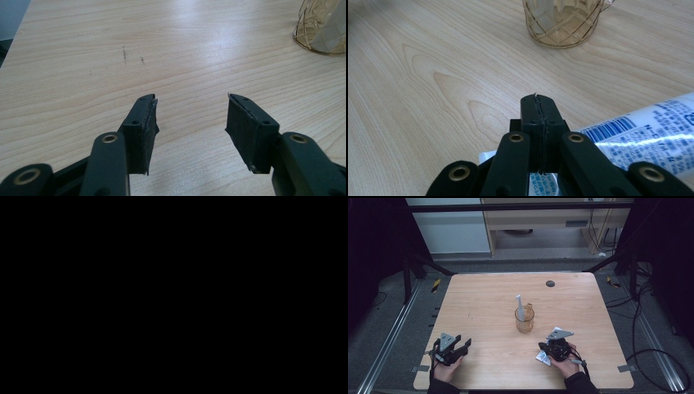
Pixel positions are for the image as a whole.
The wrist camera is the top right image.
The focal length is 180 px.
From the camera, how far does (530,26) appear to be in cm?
17.2

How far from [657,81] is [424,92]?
205mm

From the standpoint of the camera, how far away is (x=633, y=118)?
0.324 ft

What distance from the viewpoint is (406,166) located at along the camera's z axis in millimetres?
134

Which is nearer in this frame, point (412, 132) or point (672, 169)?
point (672, 169)

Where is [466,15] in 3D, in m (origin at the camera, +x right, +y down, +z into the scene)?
(-0.068, -0.105, 0.224)

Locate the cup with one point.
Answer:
(562,20)

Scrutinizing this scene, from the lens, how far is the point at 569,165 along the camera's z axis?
0.06 meters

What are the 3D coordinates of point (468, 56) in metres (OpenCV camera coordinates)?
(-0.055, -0.044, 0.186)

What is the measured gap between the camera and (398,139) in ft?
0.48

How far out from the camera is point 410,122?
154 millimetres

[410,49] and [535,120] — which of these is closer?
[535,120]

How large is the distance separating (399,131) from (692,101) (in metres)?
0.21

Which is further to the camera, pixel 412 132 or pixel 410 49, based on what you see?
pixel 410 49

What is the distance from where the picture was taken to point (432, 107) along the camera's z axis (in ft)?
0.52

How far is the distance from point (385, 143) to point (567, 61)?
0.17 metres

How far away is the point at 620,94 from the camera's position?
0.462 feet

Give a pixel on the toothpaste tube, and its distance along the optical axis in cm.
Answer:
[642,135], 9.0 cm

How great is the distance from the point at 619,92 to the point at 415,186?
17.0 centimetres
